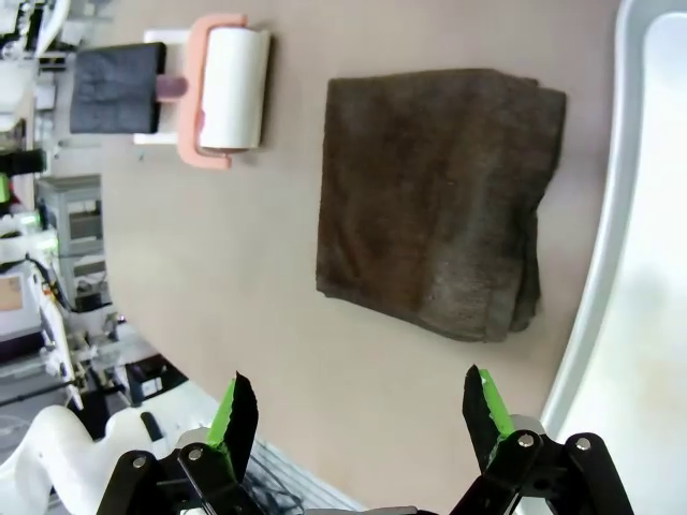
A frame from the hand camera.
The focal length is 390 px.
the cloth at pixel (440, 199) camera range: 9.2 inches
3D dist the spot at (429, 200) to the spot at (323, 358): 6.8 inches
nearer of the spot at (521, 82) and the spot at (415, 428): the spot at (521, 82)
the spot at (516, 342) observed depth: 9.0 inches
how much farther the spot at (323, 358) is than the spot at (550, 479): 10.2 inches
